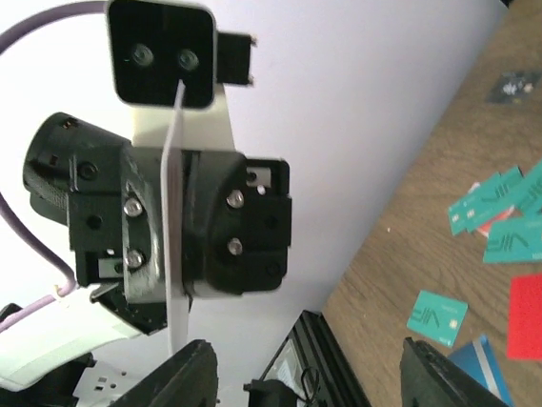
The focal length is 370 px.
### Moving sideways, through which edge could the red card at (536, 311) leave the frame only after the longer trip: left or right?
left

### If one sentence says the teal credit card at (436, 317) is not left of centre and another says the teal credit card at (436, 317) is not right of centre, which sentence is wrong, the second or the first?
the second

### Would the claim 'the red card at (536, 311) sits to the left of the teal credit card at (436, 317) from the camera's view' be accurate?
no

